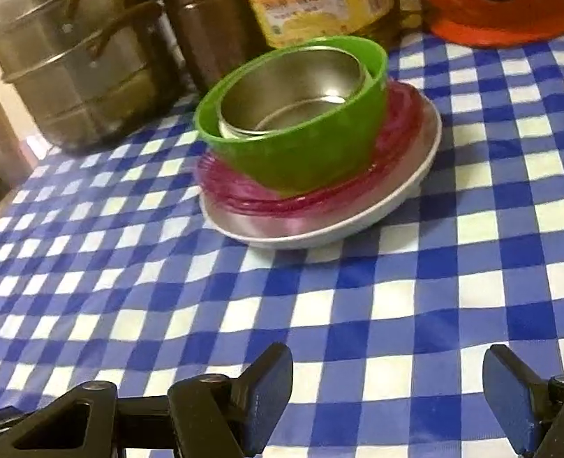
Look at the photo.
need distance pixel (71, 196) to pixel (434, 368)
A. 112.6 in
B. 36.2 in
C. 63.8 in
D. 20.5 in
D
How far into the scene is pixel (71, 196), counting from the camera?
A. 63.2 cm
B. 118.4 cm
A
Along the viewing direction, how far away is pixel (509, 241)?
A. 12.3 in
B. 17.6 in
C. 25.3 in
A
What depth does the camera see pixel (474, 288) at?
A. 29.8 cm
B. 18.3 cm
A
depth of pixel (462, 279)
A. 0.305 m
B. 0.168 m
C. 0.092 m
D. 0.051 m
A
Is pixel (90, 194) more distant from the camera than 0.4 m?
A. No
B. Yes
B
